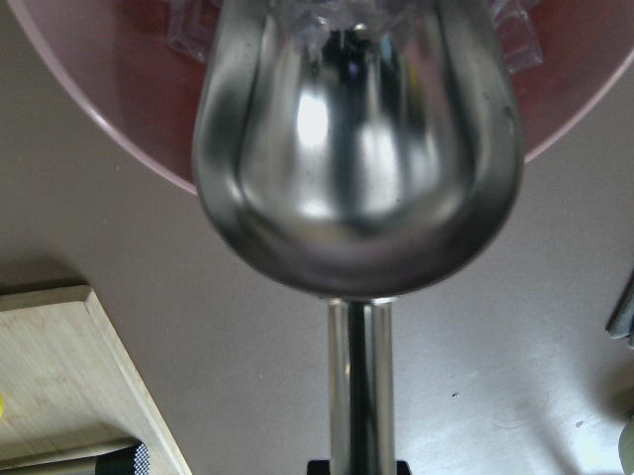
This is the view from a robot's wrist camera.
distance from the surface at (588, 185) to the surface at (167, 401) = 364 millimeters
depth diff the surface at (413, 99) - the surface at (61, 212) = -141 millimeters
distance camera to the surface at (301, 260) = 124 millimeters
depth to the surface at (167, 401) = 388 millimeters
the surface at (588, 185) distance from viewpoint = 306 millimeters
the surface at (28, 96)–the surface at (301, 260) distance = 187 millimeters
